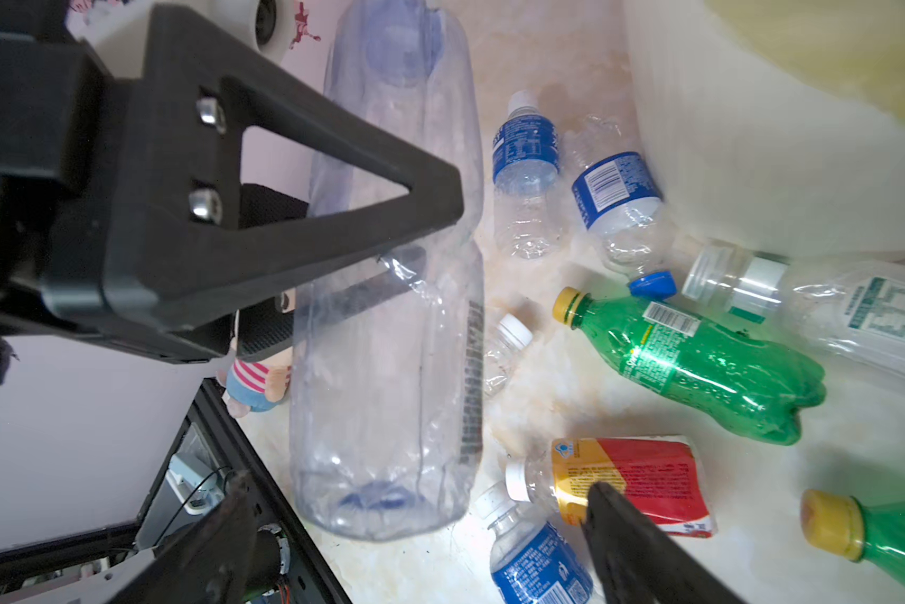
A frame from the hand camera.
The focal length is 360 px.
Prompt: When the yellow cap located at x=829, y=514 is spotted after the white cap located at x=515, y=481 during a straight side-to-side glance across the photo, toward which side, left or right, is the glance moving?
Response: right

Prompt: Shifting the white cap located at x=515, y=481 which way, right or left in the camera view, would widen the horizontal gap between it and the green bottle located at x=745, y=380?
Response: left

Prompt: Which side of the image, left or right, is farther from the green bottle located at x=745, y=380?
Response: left

